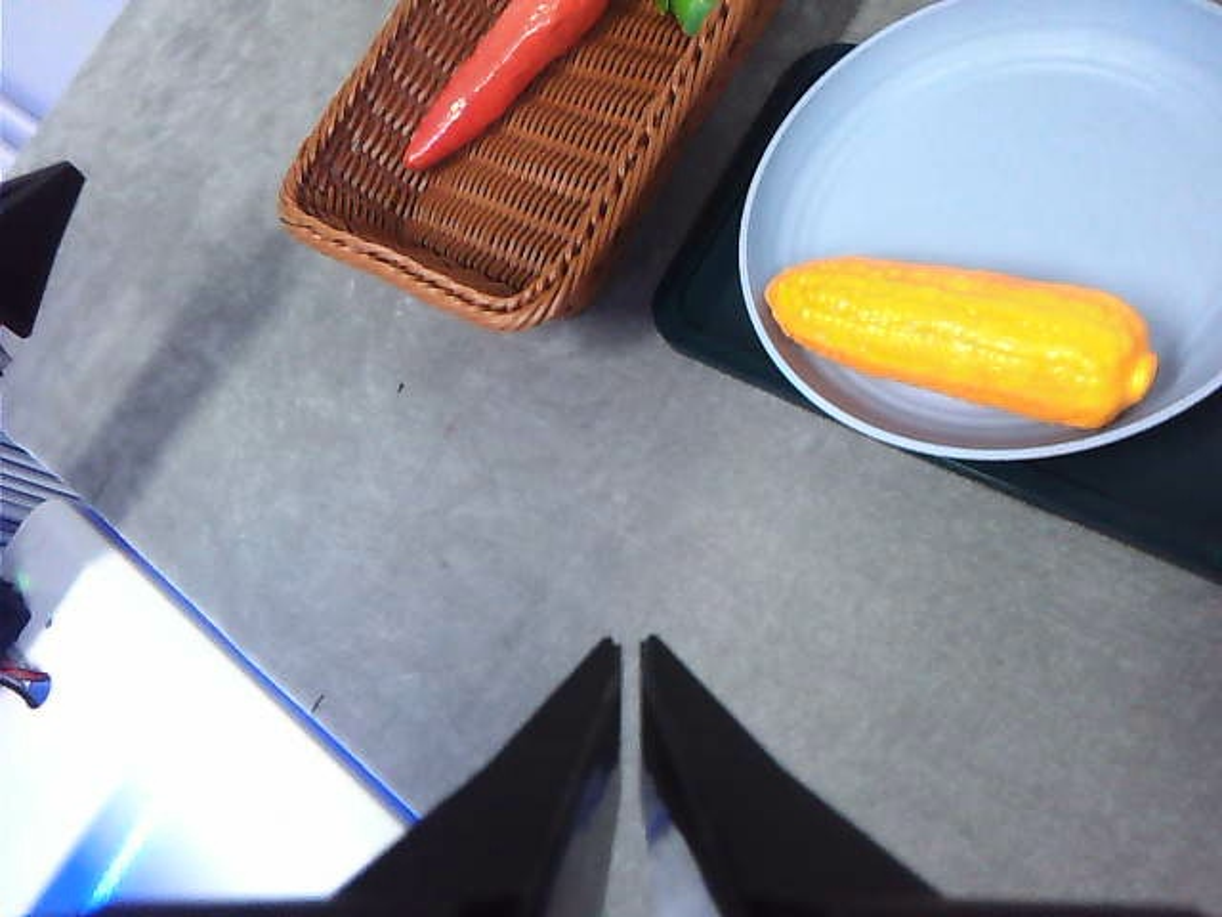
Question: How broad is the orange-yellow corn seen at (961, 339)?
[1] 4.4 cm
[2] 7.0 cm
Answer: [1] 4.4 cm

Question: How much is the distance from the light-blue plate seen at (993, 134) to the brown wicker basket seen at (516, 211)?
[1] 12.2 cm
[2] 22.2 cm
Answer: [2] 22.2 cm

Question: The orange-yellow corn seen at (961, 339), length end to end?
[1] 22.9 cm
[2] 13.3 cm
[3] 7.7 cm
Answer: [2] 13.3 cm

